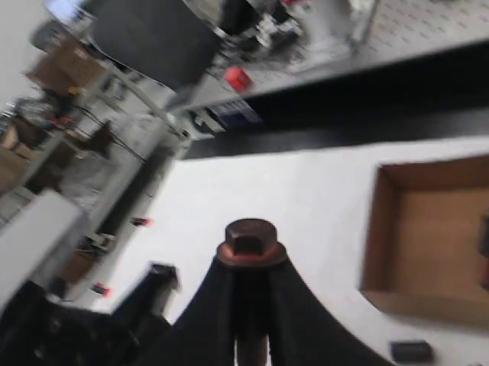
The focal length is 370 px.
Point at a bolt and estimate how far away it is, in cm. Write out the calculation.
Location: (248, 235)
Edges: (225, 237), (276, 237)
Apparent size = 276 - 225 = 51 px
Real size ≈ 1.4 cm
Depth = focal length * real size / apparent size = 370 * 1.4 / 51 = 10.2 cm
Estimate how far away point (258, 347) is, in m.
0.106
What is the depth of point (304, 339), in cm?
7.2
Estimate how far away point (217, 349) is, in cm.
7.1
